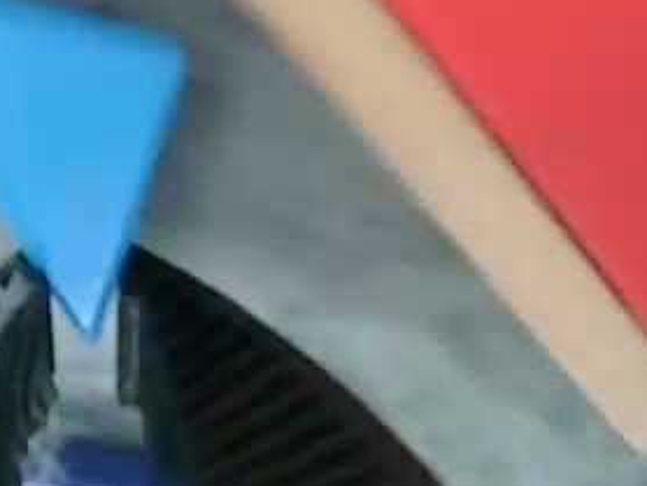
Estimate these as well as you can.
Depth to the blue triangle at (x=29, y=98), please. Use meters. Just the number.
0.099
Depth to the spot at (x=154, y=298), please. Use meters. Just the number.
0.113
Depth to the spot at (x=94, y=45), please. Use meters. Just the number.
0.097
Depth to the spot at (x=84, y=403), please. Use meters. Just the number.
0.139
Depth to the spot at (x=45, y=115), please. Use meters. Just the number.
0.100
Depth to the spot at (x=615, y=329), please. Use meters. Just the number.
0.130
